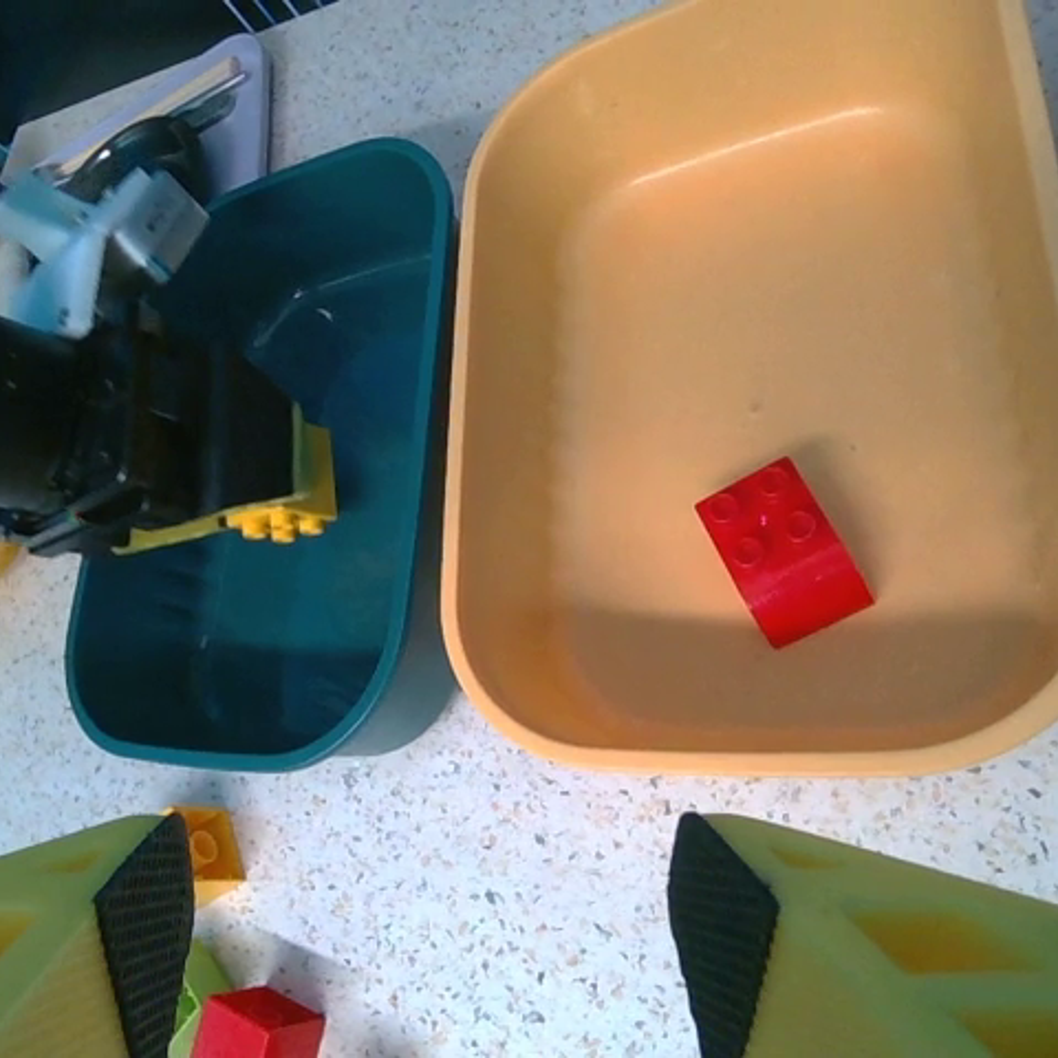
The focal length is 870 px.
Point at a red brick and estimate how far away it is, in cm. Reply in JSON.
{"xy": [783, 552], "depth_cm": 25.2}
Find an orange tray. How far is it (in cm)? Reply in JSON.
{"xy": [486, 441], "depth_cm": 28.3}
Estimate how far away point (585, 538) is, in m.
0.31
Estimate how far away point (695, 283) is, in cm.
31.5
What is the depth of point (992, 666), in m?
0.23
